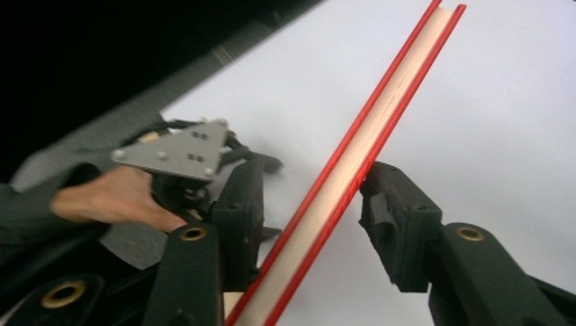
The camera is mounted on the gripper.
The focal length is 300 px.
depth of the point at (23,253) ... 32.7 centimeters.
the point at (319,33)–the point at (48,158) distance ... 155.7 centimeters.
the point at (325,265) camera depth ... 29.8 centimeters.
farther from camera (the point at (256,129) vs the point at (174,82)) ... The point at (174,82).
